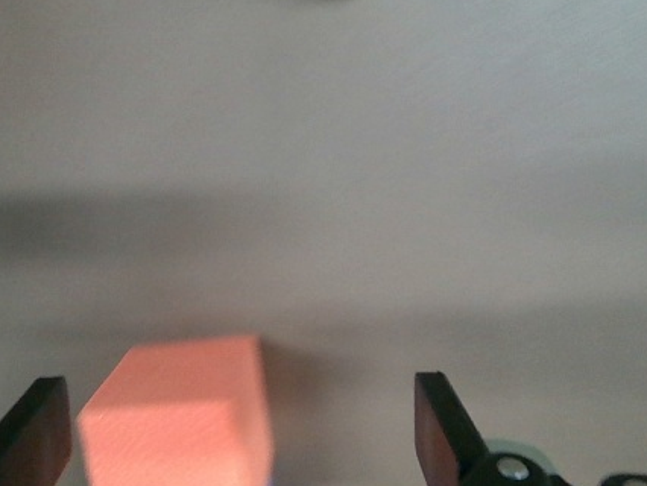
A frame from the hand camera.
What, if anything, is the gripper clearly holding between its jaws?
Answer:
Nothing, the jaws are open
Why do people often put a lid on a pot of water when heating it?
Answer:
A lid keeps heat in, so the water boils sooner.
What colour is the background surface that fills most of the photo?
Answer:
The background surface is grey.
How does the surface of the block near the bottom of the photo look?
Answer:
It looks slightly rough, with a fine, bumpy grain.
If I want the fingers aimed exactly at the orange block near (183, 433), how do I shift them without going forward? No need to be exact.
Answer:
0.02 m to the left and 0.04 m down to line up with the orange block near (183, 433).
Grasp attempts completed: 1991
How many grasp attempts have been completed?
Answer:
1991 grasp attempts have been completed.
